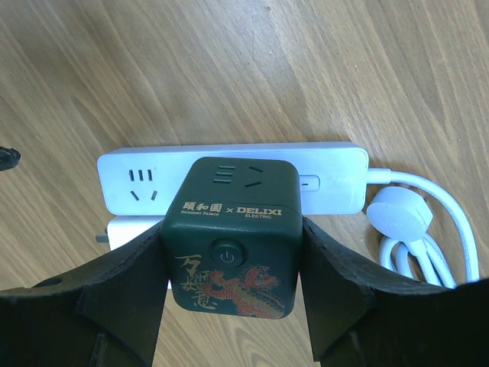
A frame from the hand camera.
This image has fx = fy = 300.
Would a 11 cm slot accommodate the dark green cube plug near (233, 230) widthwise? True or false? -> True
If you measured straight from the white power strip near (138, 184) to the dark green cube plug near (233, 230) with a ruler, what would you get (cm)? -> 11.0 cm
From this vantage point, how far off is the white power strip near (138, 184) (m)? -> 0.200 m
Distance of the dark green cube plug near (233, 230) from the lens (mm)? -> 114 mm
